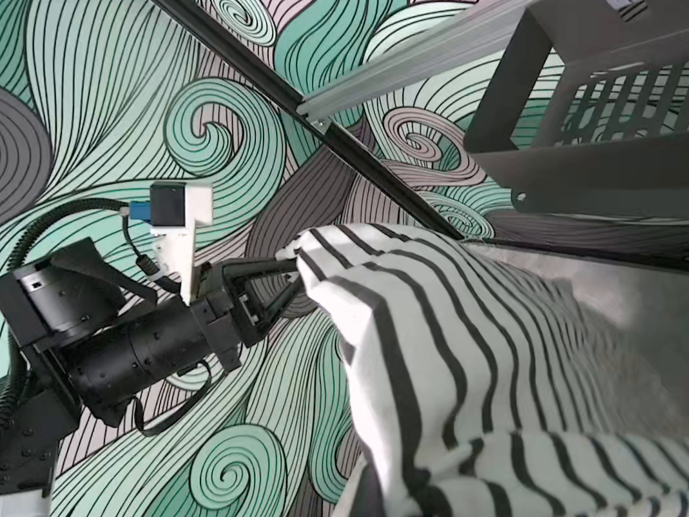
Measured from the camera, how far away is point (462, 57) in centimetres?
39.8

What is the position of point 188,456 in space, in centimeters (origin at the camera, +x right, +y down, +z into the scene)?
(-23.7, 28.3, 70.2)

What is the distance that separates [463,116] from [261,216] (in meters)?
0.360

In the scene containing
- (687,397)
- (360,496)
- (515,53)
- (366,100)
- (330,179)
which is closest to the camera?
(360,496)

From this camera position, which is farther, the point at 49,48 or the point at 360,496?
the point at 49,48

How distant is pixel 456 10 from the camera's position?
1.261 ft

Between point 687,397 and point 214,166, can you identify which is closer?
point 687,397

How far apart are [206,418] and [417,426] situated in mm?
690

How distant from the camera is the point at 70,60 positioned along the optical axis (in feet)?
1.913

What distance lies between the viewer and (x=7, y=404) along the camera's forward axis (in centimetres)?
32.5

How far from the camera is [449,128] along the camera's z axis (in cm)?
55.6

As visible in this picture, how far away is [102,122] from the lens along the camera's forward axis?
1.994ft

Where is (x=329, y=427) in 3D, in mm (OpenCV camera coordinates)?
(-24, 289, 814)

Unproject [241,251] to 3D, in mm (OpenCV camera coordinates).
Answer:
(-162, -12, 714)

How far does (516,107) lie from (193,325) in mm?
289

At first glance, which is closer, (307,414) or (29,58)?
(29,58)

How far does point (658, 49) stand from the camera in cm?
25.9

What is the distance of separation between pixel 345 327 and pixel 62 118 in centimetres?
62.8

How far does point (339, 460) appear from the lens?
83.0cm

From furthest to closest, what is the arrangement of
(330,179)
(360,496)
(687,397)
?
1. (330,179)
2. (687,397)
3. (360,496)

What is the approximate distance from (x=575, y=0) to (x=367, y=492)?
31.0 centimetres

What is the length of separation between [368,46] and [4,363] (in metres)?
0.585

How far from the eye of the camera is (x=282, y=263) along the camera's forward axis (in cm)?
40.5
